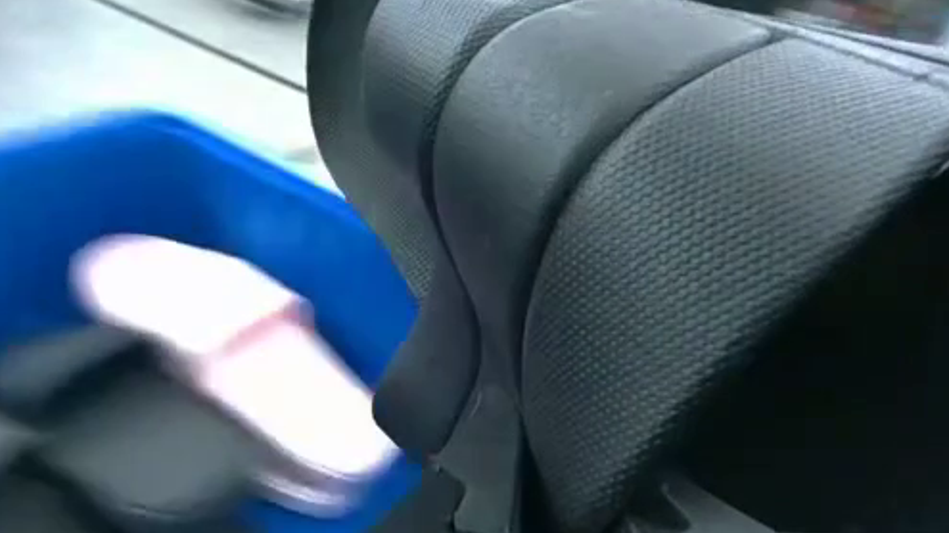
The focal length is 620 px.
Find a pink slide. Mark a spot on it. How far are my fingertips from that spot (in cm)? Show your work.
Where the fingertips would meet: at (530, 417), depth ~ 11.0 cm
Pink slide: at (175, 292), depth ~ 50.2 cm
Ahead = object depth - fingertip depth = 50.2 - 11.0 = 39.2 cm
Right of the fingertips ~ -25.2 cm
Down from the fingertips ~ -3.2 cm
Straight-line distance = sqrt(ahead**2 + right**2 + down**2) = sqrt(39.2**2 + (-25.2)**2 + (-3.2)**2) = 46.7 cm
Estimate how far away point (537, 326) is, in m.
0.085
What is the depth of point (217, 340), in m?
0.475
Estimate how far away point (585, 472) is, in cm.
7.4
